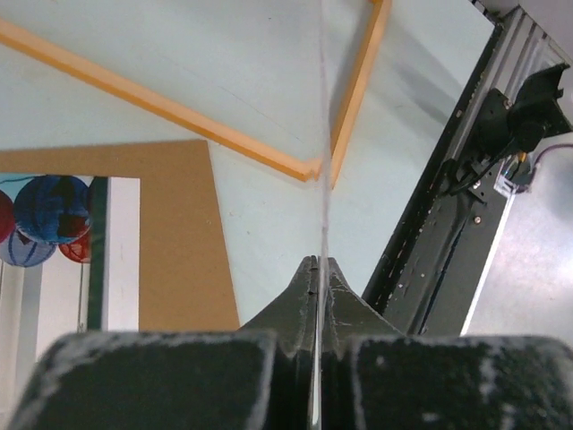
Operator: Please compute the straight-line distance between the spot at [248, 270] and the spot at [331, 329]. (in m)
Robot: 0.361 metres
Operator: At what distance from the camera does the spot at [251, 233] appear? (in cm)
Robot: 44.3 centimetres
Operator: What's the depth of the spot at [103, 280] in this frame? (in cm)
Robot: 38.7 centimetres
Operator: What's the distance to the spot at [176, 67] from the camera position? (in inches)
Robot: 18.0 inches
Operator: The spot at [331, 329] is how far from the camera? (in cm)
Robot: 7.9 centimetres
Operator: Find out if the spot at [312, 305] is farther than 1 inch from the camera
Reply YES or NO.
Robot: YES
